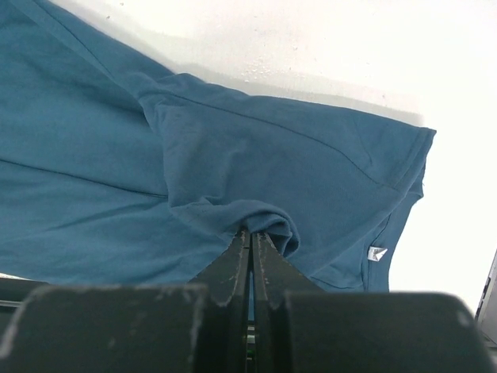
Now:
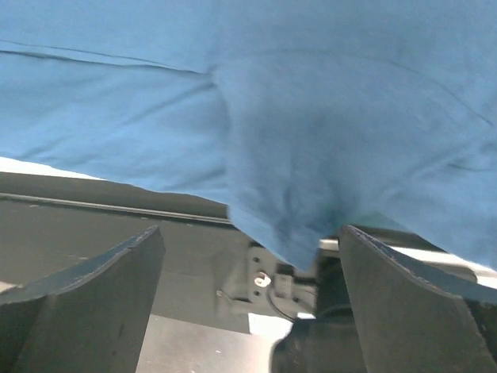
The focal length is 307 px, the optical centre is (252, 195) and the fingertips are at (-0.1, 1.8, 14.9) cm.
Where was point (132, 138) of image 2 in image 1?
[58, 241]
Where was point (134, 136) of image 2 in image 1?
[61, 240]
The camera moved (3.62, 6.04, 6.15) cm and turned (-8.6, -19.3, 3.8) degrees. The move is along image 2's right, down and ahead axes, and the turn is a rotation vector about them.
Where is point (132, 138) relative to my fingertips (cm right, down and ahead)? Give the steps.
In image 1: (58, 241)
Lens distortion: small
Corrected for the turn = (58, 241) rotated by (8.6, 19.3, -3.8) degrees = (184, 199)
Parallax in y = 199 - 138 = 61 px
Pixels from centre = 199 - 195 = 4 px
Depth = (focal length × move down - pixels from centre × move ahead) / parallax = (307 × 6.04 - 4 × 6.15) / 61 = (1854.28 - 24.6) / 61 = 1829.68 / 61 = 30.0 cm
Right of the camera = (x - centre x) × depth / focal length = (132 - 252) × 30.0 / 307 = -11.7 cm
Down from the camera = (y - centre y) × depth / focal length = (138 - 195) × 30.0 / 307 = -5.6 cm
Offset = (right, down, depth) - fingertips = (-11.7, -5.6, 30.0) - (-0.1, 1.8, 14.9) = (-11.6, -7.4, 15.1) cm
Would the fingertips close on that exact spot? no
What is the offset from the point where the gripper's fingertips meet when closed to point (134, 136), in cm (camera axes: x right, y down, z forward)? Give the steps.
In image 1: (61, 240)
Lens distortion: small
Corrected for the turn = (61, 240) rotated by (8.6, 19.3, -3.8) degrees = (186, 198)
Parallax in y = 198 - 136 = 62 px
Pixels from centre = 198 - 195 = 3 px
Depth = (focal length × move down - pixels from centre × move ahead) / parallax = (307 × 6.04 - 3 × 6.15) / 62 = (1854.28 - 18.45) / 62 = 1835.83 / 62 = 29.6 cm
Right of the camera = (x - centre x) × depth / focal length = (134 - 252) × 29.6 / 307 = -11.4 cm
Down from the camera = (y - centre y) × depth / focal length = (136 - 195) × 29.6 / 307 = -5.7 cm
Offset = (right, down, depth) - fingertips = (-11.4, -5.7, 29.6) - (-0.1, 1.8, 14.9) = (-11.3, -7.5, 14.7) cm
Would the fingertips close on that exact spot? no
